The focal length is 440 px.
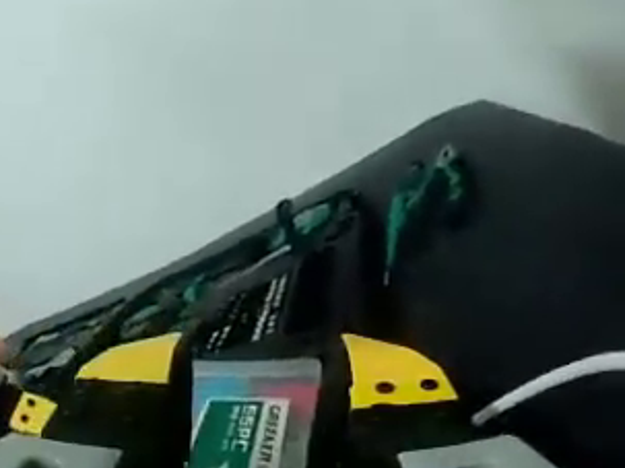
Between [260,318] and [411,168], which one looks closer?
[260,318]

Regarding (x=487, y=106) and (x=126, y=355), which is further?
(x=487, y=106)

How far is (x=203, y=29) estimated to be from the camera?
2.005ft

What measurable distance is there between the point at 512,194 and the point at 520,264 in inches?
3.48

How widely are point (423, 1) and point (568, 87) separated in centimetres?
28.2

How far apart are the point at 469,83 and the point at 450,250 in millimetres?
437

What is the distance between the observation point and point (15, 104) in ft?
2.25

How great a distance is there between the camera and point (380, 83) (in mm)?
625

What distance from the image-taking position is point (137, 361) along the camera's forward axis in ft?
0.31

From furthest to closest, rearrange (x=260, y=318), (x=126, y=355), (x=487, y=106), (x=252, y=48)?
(x=252, y=48) > (x=487, y=106) > (x=260, y=318) > (x=126, y=355)

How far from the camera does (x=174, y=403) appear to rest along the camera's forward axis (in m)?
0.09

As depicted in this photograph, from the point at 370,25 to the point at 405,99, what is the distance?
0.12 meters

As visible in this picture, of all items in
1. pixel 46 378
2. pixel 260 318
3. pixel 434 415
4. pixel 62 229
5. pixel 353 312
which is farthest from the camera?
pixel 62 229

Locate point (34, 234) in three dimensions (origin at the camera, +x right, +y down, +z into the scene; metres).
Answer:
(-0.585, 0.027, 0.796)

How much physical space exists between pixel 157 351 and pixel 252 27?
612 mm

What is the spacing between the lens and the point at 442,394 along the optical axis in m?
0.08

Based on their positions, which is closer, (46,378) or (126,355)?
(126,355)

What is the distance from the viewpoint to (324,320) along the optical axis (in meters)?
0.23

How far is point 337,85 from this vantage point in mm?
632

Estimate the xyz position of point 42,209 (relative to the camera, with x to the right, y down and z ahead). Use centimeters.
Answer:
(-54.6, -2.7, 76.9)

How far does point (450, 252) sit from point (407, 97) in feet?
1.38

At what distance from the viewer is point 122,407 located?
0.08m

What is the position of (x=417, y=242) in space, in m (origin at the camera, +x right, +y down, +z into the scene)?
(0.076, 0.008, 0.311)
